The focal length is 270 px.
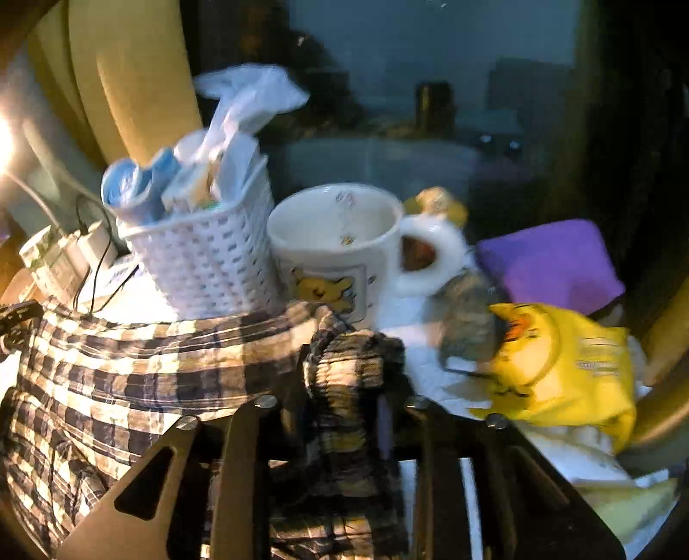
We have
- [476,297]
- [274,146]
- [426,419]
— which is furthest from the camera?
[274,146]

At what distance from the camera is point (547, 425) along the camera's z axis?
9.8cm

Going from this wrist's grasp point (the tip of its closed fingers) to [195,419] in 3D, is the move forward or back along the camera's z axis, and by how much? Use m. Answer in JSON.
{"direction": "back", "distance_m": 0.063}

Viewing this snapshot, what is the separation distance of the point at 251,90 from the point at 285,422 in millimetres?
225

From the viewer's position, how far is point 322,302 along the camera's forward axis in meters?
0.18

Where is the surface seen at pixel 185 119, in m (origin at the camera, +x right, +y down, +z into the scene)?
(-0.128, -0.136, 0.163)

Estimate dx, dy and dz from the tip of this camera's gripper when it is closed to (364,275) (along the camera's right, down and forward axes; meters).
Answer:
(0.015, -0.042, 0.040)

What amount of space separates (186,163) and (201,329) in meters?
0.12

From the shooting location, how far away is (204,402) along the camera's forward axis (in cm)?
12.9

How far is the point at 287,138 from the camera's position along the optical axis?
0.27 metres

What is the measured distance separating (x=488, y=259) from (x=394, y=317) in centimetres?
10.7

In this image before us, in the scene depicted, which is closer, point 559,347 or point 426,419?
point 426,419

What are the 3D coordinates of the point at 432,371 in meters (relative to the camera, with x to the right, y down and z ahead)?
(0.065, 0.062, 0.173)

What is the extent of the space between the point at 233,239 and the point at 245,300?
52 millimetres

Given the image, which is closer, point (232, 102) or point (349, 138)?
point (232, 102)

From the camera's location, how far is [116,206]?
11.1 cm

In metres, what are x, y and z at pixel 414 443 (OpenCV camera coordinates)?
(0.021, 0.046, 0.064)

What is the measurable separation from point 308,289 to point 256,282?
0.04 m

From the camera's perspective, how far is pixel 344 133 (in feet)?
0.91

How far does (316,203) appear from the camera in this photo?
0.22 metres

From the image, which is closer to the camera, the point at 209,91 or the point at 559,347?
the point at 559,347

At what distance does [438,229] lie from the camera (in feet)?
0.57

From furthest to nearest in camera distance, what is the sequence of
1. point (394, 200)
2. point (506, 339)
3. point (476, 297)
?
1. point (394, 200)
2. point (476, 297)
3. point (506, 339)

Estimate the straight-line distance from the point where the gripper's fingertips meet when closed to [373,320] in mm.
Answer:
77

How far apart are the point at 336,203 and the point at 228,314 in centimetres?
12.6

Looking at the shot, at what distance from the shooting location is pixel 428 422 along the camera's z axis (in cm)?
6.8

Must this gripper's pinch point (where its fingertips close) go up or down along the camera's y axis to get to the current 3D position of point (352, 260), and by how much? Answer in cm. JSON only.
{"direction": "up", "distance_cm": 5.0}
